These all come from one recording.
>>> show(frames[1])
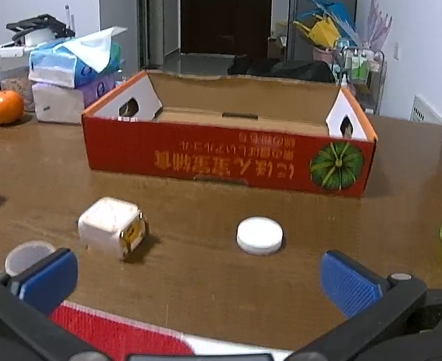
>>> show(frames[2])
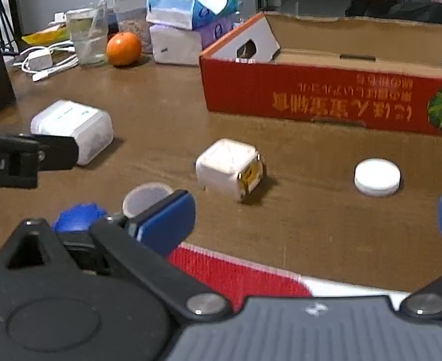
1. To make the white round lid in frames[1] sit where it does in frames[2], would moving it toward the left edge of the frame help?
No.
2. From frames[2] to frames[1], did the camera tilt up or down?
Up.
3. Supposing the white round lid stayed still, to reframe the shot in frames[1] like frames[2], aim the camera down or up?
Down.
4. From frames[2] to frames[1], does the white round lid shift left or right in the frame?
Left.
